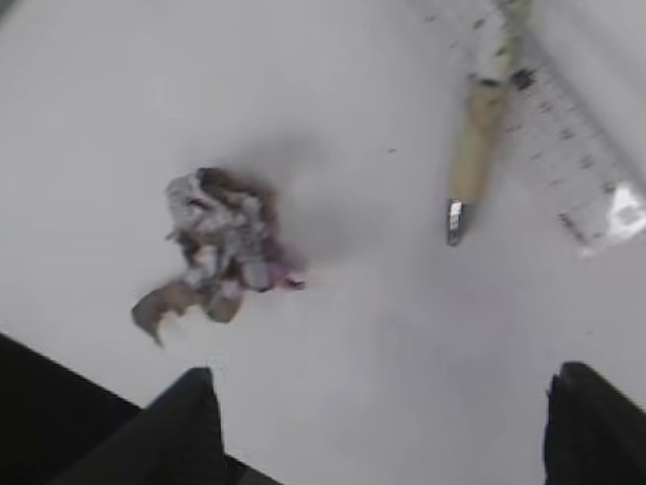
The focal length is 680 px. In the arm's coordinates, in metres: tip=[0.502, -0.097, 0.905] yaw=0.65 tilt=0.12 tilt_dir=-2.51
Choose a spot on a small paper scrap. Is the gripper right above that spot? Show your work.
Small paper scrap: at (224, 216)
Where the gripper would land: (415, 179)
Error right in the image ≈ -0.059 m
Error up in the image ≈ -0.008 m
Image right, in the arm's axes = (cos(yaw), sin(yaw)) = (cos(0.65), sin(0.65)) = (0.796, 0.605)
Image up, in the arm's axes = (-sin(yaw), cos(yaw)) = (-0.605, 0.796)
Move = error right × image right + error up × image up = -0.059 × (0.796, 0.605) + (-0.008) × (-0.605, 0.796) = (-0.042, -0.042) m
Goal = tip + move = (0.502, -0.097) + (-0.042, -0.042) = (0.460, -0.139) m
Length of the move = √((-0.042)² + (-0.042)²) = 0.059 m
Lined up (within 0.02 m)? 0.059 ≥ 0.02, so no
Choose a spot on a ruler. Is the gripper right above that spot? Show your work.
Ruler: at (557, 150)
Where the gripper would land: (415, 179)
Error right in the image ≈ 0.042 m
Error up in the image ≈ 0.016 m
Image right, in the arm's axes = (cos(yaw), sin(yaw)) = (cos(0.65), sin(0.65)) = (0.796, 0.605)
Image up, in the arm's axes = (-sin(yaw), cos(yaw)) = (-0.605, 0.796)
Move = error right × image right + error up × image up = 0.042 × (0.796, 0.605) + 0.016 × (-0.605, 0.796) = (0.024, 0.038) m
Goal = tip + move = (0.502, -0.097) + (0.024, 0.038) = (0.526, -0.059) m
Length of the move = √(0.024² + 0.038²) = 0.045 m
Lined up (within 0.02 m)? 0.045 ≥ 0.02, so no
